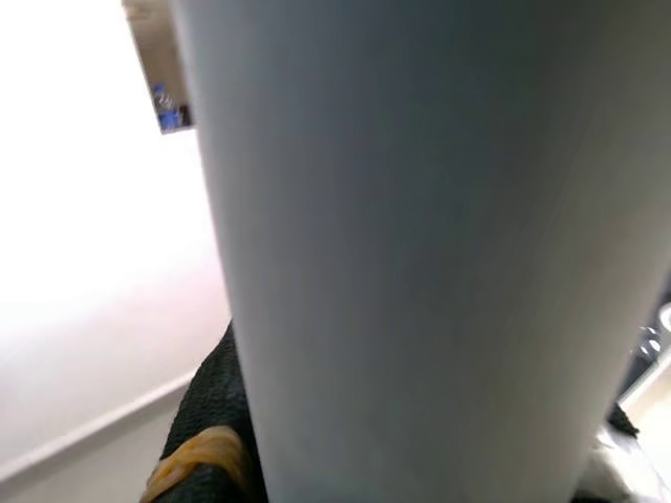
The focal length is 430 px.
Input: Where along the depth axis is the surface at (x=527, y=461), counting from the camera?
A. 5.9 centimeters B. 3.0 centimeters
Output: A. 5.9 centimeters
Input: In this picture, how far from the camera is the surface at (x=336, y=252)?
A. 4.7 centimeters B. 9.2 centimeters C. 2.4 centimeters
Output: A. 4.7 centimeters
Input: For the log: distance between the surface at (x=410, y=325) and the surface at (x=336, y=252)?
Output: 1.2 centimeters
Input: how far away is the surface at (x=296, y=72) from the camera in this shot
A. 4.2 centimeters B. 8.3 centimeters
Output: A. 4.2 centimeters
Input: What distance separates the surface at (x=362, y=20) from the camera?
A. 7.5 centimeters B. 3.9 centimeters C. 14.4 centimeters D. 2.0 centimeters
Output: B. 3.9 centimeters
